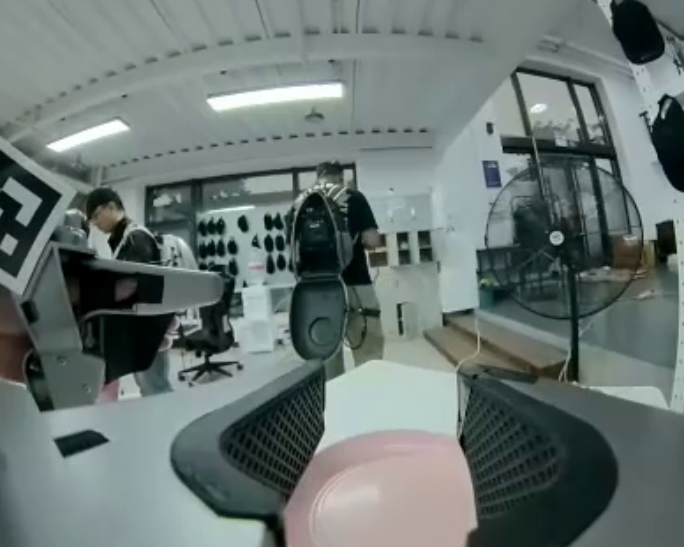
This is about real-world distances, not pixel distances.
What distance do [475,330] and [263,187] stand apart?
138.67 inches

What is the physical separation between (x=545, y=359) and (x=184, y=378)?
3.181 meters

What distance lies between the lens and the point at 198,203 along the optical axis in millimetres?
3964

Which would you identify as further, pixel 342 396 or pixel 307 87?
pixel 307 87

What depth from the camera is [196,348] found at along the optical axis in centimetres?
256.7

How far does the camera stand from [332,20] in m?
1.502

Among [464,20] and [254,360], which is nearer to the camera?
[464,20]

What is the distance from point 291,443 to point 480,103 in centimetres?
318.5

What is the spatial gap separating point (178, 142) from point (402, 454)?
4.331 meters

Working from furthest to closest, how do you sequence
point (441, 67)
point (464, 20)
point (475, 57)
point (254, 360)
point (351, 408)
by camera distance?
point (254, 360) > point (441, 67) > point (475, 57) > point (464, 20) > point (351, 408)

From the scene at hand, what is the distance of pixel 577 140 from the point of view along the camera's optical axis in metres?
3.638

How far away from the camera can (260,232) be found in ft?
12.989

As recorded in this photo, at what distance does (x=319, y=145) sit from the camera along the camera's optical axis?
357.6cm

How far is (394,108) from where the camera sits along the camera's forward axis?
9.343 ft

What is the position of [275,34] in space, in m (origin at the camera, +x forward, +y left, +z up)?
(1.624, 0.613, 1.853)

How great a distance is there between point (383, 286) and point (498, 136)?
322.3cm

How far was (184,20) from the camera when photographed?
52.92 inches

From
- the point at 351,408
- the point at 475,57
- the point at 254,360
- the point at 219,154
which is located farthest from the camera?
the point at 219,154

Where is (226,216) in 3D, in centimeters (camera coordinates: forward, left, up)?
(396.1, 179.2, 83.7)

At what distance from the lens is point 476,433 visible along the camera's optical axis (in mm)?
83

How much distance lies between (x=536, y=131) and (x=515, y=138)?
21.45 inches

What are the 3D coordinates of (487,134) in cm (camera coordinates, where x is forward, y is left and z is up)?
(355.0, -235.2, 225.9)

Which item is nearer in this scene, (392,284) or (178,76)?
(178,76)
